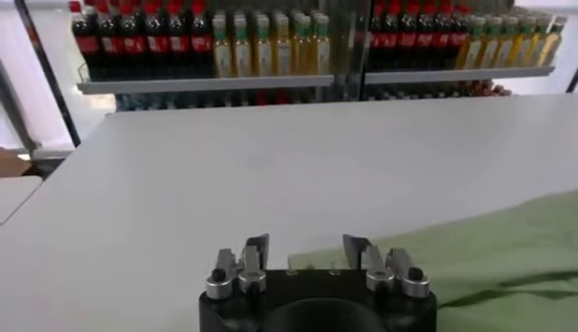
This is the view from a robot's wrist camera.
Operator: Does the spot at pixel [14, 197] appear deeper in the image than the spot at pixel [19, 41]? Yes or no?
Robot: no
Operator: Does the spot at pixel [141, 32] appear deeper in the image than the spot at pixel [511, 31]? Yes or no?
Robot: no
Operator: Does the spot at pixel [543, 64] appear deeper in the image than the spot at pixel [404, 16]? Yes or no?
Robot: yes
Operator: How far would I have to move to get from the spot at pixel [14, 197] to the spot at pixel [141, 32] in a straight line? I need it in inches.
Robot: 29.9 inches
